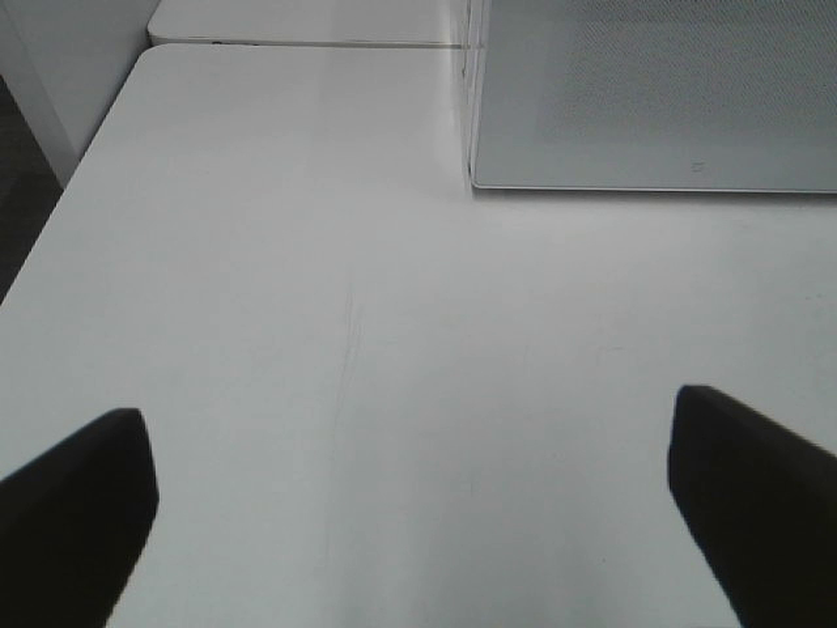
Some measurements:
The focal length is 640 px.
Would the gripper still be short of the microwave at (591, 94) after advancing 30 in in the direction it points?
No
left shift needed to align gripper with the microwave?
No
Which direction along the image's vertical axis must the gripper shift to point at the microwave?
Up
